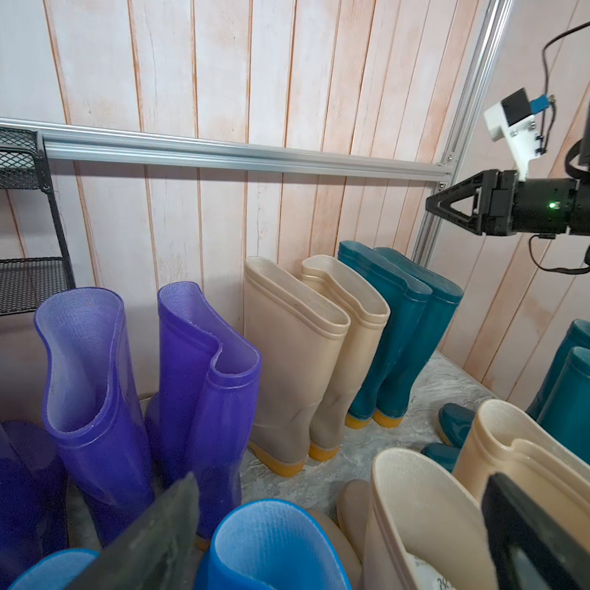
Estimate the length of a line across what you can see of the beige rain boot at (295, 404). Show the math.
Physical size ≈ 26.4 cm
Edges: (295, 474), (297, 279)
Size in pixels = √((297 - 295)² + (474 - 279)²) = 195 px
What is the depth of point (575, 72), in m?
0.578
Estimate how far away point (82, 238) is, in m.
0.421
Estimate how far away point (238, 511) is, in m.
0.168
